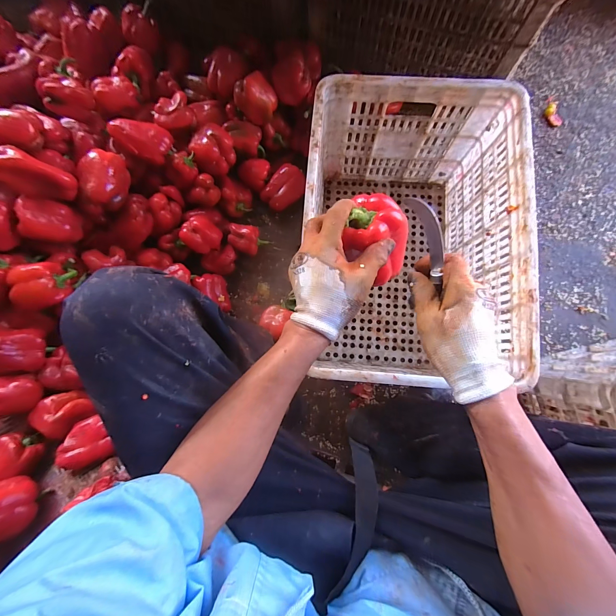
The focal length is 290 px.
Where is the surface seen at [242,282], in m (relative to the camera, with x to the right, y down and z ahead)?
(-0.165, -0.065, 0.738)

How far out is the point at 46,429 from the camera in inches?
22.39

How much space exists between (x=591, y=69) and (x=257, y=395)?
44.29 inches

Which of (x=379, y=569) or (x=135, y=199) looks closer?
(x=379, y=569)

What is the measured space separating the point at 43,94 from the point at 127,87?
0.164 metres

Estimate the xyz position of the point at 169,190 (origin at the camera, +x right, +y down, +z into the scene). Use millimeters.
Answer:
(-314, -266, 666)

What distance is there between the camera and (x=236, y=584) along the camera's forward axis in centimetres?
21.6

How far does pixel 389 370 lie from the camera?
20.64 inches

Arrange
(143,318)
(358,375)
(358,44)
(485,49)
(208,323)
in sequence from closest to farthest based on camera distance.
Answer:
(143,318)
(208,323)
(358,375)
(485,49)
(358,44)

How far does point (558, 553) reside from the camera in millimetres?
241

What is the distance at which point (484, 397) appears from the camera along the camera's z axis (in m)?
0.279

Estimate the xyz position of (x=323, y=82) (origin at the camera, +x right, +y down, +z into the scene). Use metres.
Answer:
(0.026, -0.380, 0.493)

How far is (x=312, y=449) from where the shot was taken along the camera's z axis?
65.4 cm

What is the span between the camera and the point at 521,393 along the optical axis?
45.7 centimetres

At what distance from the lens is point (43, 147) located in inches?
23.68

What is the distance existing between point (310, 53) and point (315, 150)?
386mm

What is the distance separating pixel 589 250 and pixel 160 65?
1.180 metres

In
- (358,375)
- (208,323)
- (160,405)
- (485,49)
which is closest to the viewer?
(160,405)

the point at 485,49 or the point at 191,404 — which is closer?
the point at 191,404

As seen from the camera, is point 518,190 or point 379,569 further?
point 518,190

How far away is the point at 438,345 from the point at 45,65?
1.018 meters

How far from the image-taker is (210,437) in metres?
0.295

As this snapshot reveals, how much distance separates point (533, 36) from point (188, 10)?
819 mm
